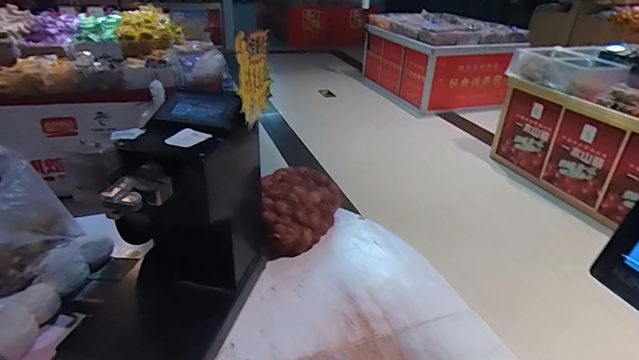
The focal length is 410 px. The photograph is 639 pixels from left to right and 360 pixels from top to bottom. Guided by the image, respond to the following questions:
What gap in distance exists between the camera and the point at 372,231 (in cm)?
111.3

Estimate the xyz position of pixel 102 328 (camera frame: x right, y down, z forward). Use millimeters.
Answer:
(-435, 297, 814)

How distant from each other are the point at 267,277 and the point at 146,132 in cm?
43.6

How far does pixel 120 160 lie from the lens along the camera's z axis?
24.58 inches

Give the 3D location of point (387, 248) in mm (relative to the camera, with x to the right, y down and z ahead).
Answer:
(176, 176, 1045)

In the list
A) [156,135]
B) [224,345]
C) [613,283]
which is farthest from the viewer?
[224,345]

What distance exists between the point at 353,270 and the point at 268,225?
0.753ft

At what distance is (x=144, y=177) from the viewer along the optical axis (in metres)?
0.618

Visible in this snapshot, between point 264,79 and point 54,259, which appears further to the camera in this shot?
point 54,259

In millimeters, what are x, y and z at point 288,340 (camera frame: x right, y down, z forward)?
(-61, 311, 788)

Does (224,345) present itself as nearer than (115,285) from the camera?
Yes

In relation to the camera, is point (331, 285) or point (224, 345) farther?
point (331, 285)

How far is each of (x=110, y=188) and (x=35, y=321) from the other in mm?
382

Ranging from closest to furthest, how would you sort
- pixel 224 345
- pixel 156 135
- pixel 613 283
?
pixel 613 283
pixel 156 135
pixel 224 345

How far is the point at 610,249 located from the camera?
1.210 ft

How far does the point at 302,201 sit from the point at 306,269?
16.5 centimetres

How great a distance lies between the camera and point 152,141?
2.174 ft

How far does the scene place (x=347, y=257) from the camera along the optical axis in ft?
3.315

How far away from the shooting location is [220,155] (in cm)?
68.5

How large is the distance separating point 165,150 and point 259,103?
21.1 cm

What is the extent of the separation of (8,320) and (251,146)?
0.545 meters

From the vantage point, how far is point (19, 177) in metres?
0.913

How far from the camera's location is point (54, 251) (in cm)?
91.3
